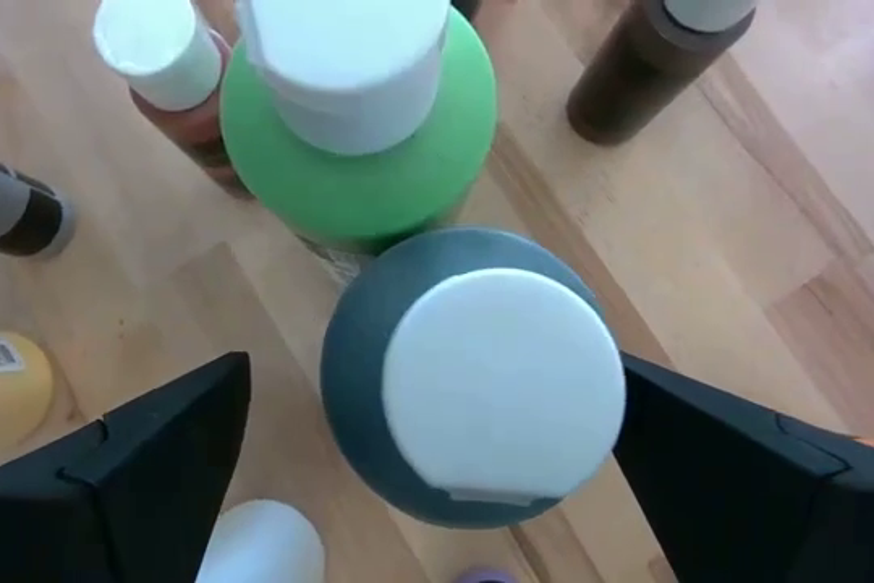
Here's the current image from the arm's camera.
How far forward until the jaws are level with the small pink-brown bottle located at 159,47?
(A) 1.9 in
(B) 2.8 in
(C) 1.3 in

A

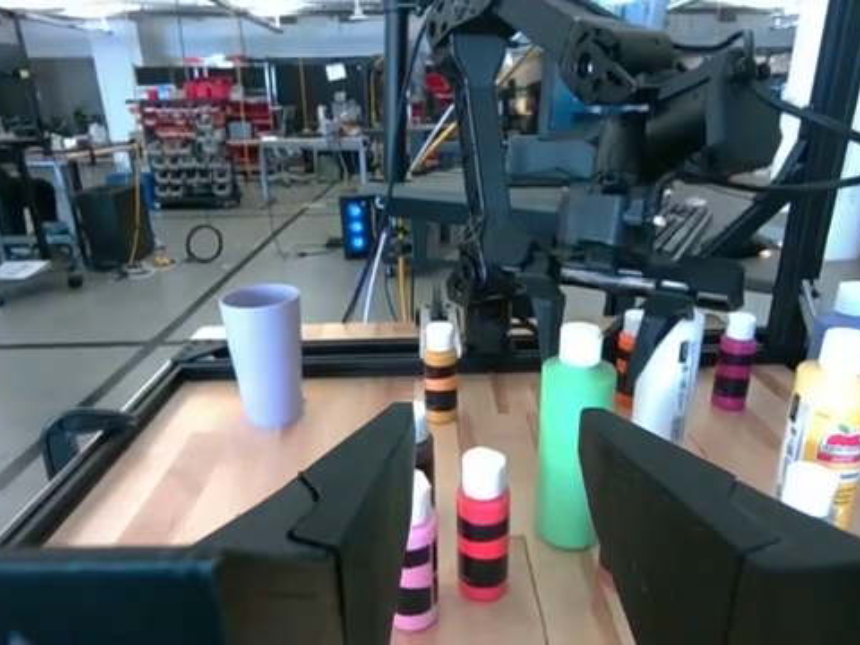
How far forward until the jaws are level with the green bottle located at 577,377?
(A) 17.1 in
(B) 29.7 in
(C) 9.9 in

C

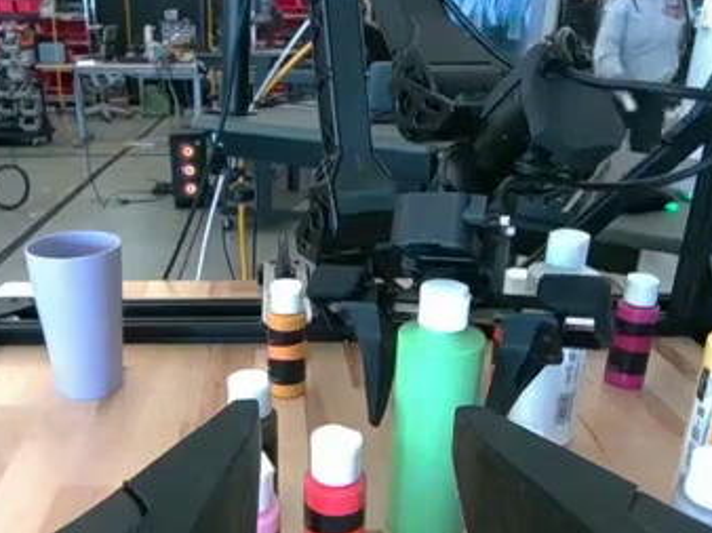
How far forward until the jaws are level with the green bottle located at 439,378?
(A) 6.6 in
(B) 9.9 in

B

